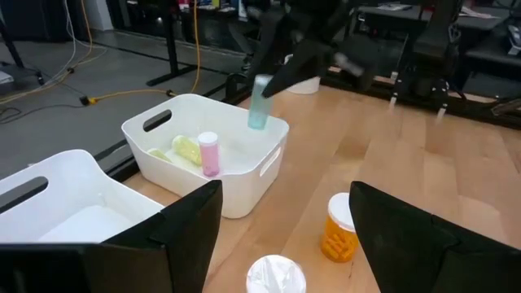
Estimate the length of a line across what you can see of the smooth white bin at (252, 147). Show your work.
Physical span ≈ 21.2 cm
Edge pixels: (123, 130), (276, 175)
Apparent span = √((276 − 123)² + (175 − 130)²) = 159 px
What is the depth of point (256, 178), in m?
0.300
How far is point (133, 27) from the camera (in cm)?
388.5
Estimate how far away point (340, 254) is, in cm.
27.5
